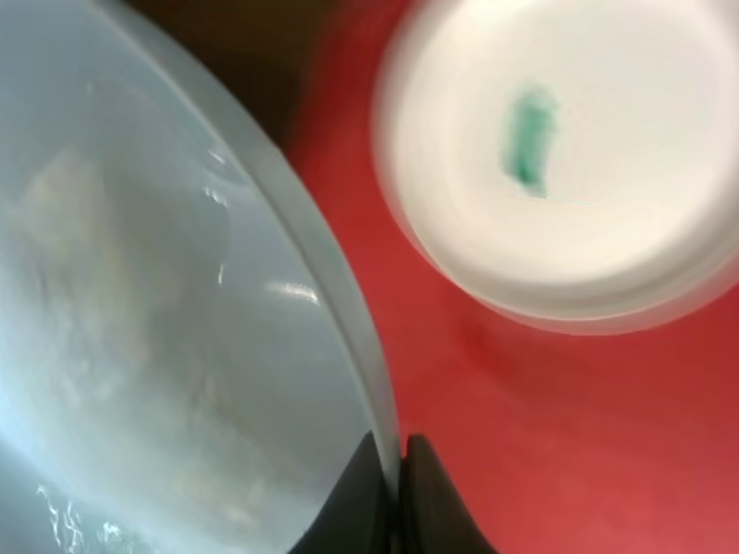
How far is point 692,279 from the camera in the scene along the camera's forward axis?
0.784 feet

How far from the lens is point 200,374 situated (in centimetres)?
11.6

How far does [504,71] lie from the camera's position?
265 millimetres

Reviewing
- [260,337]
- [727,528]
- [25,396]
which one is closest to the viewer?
[260,337]

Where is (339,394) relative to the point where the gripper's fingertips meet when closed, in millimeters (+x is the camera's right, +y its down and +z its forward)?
(-11, -10, 10)

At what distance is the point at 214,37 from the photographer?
32.0cm

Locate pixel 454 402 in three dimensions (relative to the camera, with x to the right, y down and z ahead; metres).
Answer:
(0.046, 0.067, 0.266)

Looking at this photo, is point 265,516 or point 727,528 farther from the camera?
point 727,528

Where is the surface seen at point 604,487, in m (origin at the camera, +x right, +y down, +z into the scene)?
(0.118, 0.106, 0.245)

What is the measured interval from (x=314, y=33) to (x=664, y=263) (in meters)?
0.238

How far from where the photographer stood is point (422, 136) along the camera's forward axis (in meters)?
0.275

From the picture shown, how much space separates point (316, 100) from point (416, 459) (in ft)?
0.855

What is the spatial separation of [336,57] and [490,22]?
91 mm

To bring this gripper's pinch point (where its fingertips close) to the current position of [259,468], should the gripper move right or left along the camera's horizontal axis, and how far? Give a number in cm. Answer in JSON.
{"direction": "left", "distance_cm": 3.0}

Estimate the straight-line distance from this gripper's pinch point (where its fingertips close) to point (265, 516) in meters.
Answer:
0.048

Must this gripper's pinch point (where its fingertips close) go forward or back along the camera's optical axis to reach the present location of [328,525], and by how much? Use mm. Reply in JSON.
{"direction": "back", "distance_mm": 34}

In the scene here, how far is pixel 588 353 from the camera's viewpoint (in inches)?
9.88

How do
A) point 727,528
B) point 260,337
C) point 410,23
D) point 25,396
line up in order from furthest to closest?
1. point 410,23
2. point 727,528
3. point 25,396
4. point 260,337

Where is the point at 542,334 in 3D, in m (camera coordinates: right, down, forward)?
(0.091, 0.030, 0.257)

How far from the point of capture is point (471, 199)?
0.270 m

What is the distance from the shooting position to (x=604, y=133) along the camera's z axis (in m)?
0.253

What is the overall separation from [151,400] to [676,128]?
262 mm

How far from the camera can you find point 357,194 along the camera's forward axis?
11.37 inches

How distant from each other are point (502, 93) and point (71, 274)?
0.227 metres

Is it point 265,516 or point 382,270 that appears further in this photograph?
point 382,270

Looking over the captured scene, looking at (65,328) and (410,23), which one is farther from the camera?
(410,23)

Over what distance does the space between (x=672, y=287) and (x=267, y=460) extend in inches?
8.59
